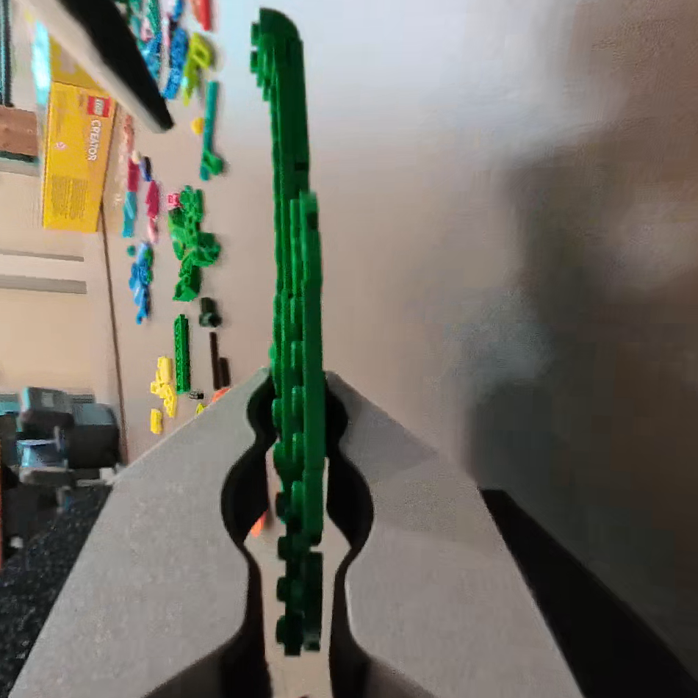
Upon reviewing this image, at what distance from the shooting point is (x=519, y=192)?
14.1 centimetres

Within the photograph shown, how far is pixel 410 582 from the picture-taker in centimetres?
7.6

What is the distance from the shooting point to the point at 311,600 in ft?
0.32

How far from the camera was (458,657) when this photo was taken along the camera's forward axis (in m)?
0.07

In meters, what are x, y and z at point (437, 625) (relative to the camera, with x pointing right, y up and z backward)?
(0.011, -0.035, -0.070)

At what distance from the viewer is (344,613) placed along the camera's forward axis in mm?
70

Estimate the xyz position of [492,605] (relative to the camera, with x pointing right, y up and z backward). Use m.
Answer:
(0.018, -0.033, -0.073)

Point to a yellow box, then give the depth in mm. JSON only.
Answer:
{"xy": [75, 156], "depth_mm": 621}

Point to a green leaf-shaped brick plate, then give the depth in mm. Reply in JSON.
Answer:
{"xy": [292, 263], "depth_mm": 115}

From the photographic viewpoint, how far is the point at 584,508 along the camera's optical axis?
0.389ft

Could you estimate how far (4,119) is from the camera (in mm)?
3426

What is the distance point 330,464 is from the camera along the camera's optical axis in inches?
4.45
